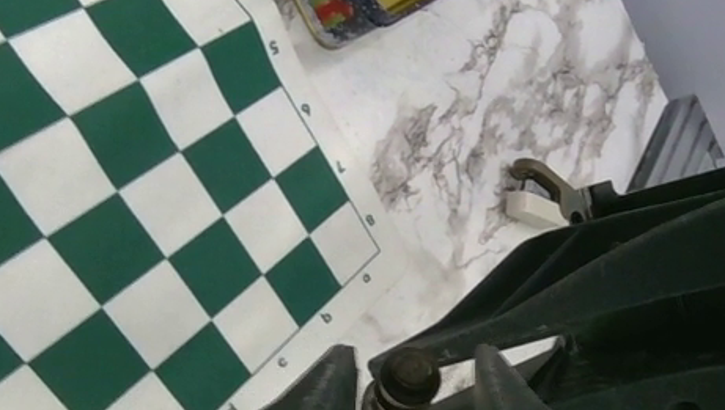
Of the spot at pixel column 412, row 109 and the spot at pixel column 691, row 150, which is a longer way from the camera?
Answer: Farther: the spot at pixel column 691, row 150
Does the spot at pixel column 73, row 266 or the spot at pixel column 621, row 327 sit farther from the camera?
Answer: The spot at pixel column 73, row 266 is further.
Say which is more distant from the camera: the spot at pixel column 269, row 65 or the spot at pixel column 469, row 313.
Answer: The more distant is the spot at pixel column 269, row 65.
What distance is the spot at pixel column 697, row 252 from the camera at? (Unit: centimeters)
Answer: Maybe 15.7 cm.
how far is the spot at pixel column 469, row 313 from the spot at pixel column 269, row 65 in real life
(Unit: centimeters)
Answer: They're about 22.5 cm apart.
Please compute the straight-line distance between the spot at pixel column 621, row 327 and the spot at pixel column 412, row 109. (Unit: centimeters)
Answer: Roughly 28.7 cm.
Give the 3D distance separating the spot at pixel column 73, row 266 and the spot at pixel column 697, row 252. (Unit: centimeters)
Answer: roughly 25.4 cm
